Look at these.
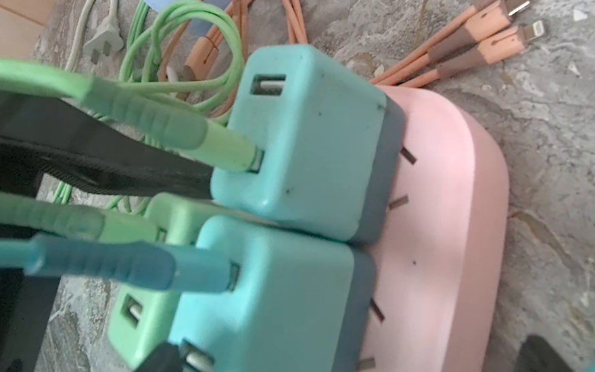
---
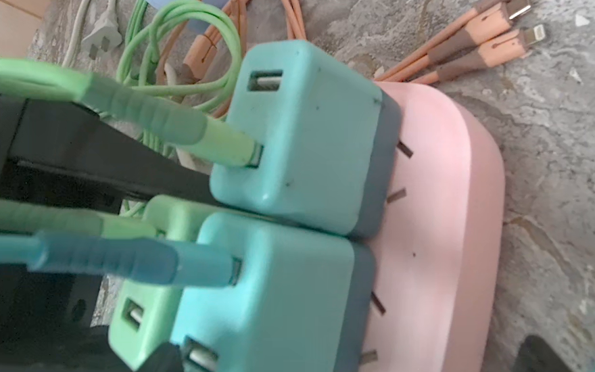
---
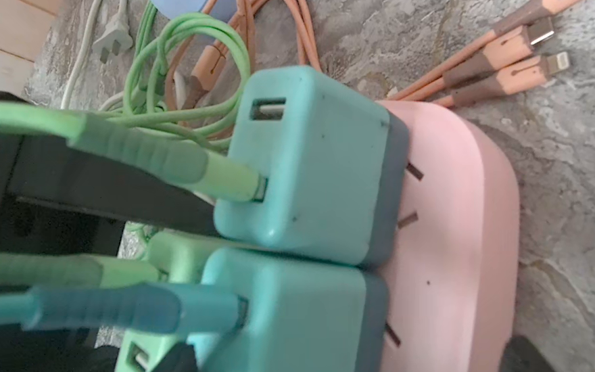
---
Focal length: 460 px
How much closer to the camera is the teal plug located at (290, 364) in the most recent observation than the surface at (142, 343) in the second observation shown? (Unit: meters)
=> 0.023 m
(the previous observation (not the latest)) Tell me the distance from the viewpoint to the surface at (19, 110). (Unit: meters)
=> 0.137 m
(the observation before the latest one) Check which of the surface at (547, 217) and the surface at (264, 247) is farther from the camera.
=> The surface at (547, 217)
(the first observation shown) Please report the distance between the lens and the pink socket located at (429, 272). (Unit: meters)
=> 0.119 m
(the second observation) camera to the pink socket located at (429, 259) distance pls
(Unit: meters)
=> 0.119 m
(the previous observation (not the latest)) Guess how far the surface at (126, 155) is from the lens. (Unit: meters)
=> 0.141 m
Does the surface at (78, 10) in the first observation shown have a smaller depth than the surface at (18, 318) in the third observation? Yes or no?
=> No
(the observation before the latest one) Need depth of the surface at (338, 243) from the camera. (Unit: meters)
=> 0.114 m
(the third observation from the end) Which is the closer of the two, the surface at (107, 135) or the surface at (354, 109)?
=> The surface at (354, 109)
